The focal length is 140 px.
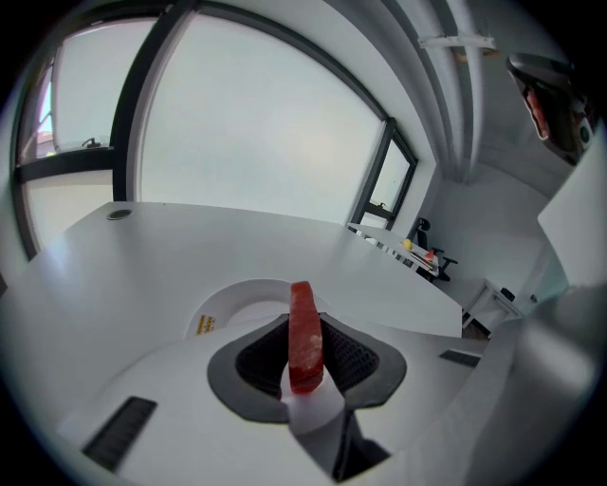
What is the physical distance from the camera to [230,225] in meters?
0.33

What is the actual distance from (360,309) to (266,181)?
797 mm

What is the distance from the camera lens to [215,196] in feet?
2.18

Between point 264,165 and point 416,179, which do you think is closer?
point 264,165

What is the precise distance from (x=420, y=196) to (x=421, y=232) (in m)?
0.56

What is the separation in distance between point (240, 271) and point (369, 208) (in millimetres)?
1429

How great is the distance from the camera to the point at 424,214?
177.5 cm

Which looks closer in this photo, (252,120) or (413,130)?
(252,120)

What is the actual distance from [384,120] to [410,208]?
1.13 meters

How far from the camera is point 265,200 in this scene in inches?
32.77

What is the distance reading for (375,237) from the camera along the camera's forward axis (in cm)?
77.4

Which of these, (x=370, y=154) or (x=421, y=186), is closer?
(x=370, y=154)

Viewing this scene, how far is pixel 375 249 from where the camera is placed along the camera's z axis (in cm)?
52.3

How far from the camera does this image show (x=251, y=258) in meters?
0.25

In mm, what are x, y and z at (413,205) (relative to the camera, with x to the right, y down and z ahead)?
(1402, -504, 1548)

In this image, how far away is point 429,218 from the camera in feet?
6.76

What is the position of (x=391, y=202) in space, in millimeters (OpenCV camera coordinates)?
(1120, -539, 1635)

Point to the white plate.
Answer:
(231, 301)
